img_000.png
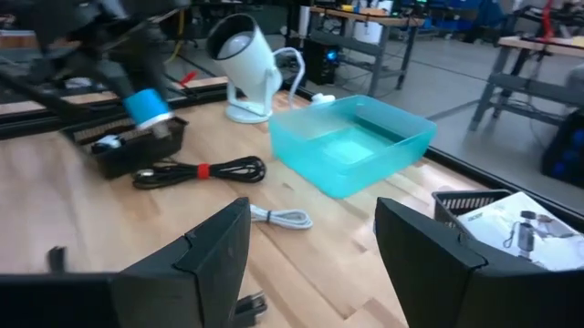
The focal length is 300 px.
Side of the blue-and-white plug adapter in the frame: left.
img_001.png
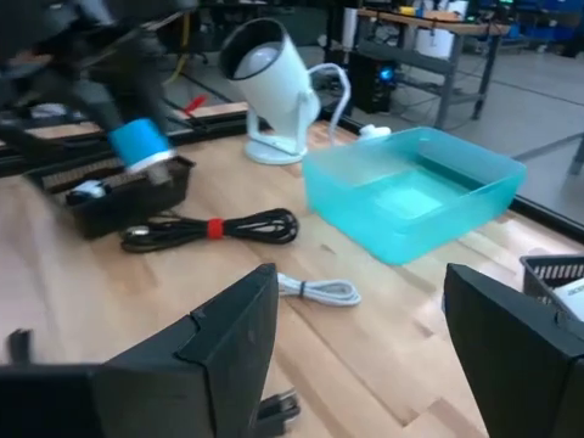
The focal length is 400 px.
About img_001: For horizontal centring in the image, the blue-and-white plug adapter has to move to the right.
